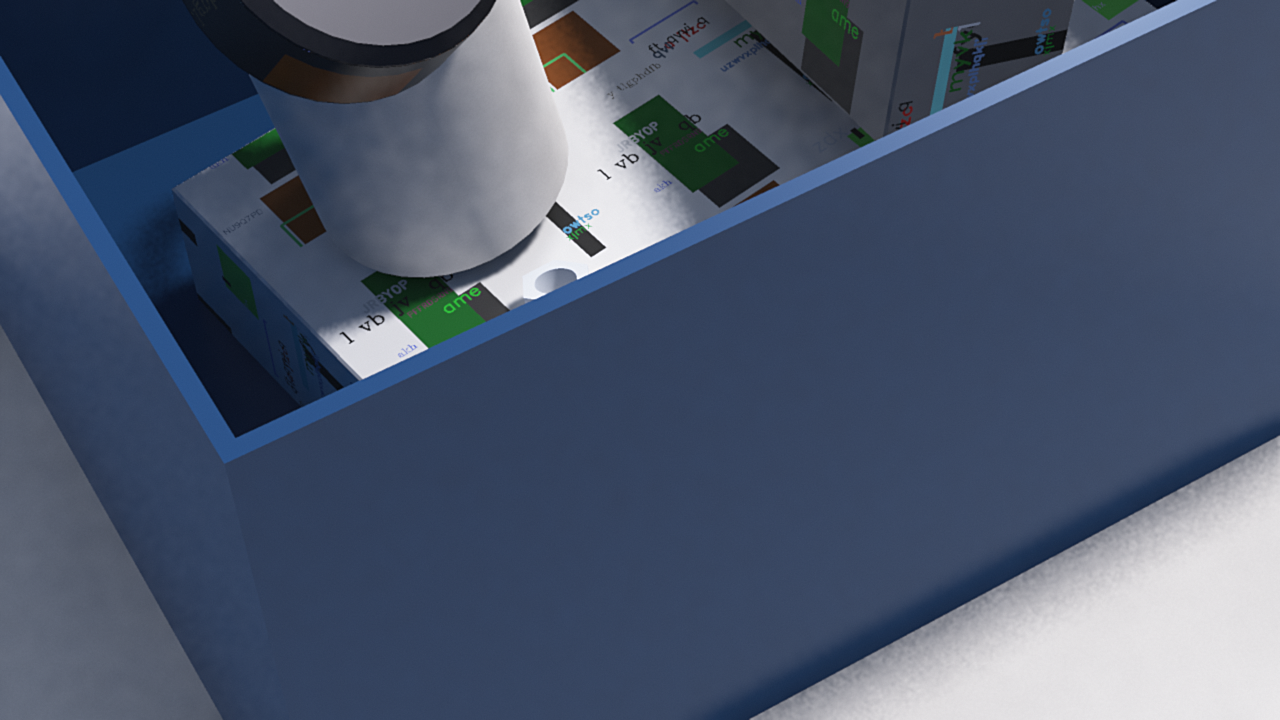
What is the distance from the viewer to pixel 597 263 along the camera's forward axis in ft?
2.523

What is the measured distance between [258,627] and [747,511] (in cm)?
13.4

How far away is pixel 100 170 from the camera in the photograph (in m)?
0.871

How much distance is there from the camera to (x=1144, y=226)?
660mm

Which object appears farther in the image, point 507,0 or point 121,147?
point 121,147

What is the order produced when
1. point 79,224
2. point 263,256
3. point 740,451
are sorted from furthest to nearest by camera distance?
point 263,256
point 740,451
point 79,224

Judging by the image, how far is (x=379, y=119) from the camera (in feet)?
2.302

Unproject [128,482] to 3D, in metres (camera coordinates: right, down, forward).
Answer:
(-0.138, 0.033, 0.699)

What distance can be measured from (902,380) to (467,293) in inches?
6.49

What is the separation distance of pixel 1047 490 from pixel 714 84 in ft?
0.566

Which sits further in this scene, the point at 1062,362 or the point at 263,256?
the point at 263,256

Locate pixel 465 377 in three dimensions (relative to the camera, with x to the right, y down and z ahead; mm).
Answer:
(-37, 4, 550)

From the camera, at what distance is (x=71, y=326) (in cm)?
66.2

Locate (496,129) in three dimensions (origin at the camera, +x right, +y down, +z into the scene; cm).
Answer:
(-4.0, -6.5, 72.6)

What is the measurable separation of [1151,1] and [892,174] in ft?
1.136

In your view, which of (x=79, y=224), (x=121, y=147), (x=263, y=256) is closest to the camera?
(x=79, y=224)

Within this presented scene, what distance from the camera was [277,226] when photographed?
781 millimetres

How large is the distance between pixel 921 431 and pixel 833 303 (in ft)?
0.258

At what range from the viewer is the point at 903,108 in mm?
730

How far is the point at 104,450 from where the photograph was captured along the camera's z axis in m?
0.718

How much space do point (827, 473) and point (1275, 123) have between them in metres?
0.145

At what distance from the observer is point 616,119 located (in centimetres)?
80.5

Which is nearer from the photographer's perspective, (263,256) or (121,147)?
(263,256)
